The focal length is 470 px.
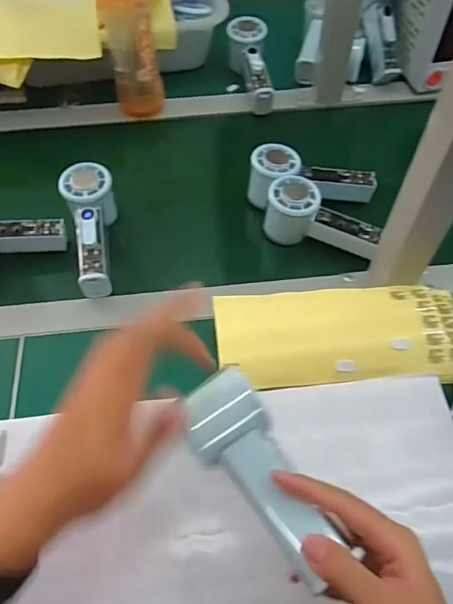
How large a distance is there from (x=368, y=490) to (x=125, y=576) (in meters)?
0.207

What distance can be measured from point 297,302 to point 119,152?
469mm

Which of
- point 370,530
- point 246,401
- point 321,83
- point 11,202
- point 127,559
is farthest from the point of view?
point 11,202

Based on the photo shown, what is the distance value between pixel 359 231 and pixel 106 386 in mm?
361

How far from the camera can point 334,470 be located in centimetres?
40.2

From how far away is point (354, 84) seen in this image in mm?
706

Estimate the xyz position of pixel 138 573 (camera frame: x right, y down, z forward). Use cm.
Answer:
(-6.8, 20.8, 35.2)

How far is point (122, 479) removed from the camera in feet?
0.816

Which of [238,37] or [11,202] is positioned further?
[11,202]

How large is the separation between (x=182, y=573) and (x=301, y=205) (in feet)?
1.209

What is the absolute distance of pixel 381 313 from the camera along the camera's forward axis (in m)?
0.458

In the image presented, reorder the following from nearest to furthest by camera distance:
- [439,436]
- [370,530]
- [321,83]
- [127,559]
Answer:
[370,530]
[127,559]
[439,436]
[321,83]

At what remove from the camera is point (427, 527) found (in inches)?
14.60

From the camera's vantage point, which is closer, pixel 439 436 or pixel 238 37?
pixel 439 436

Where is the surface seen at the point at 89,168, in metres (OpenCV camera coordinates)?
(-0.157, -0.153, 0.544)

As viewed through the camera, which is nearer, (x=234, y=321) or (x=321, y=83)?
(x=234, y=321)

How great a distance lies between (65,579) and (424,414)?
32.7 centimetres

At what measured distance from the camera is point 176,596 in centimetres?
34.4

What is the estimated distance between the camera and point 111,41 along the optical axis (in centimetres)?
59.8

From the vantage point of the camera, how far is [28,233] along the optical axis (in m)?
0.526

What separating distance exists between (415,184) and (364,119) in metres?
0.535

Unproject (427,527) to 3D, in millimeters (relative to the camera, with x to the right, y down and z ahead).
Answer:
(161, 181, 371)

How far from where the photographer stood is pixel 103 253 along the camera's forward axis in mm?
508
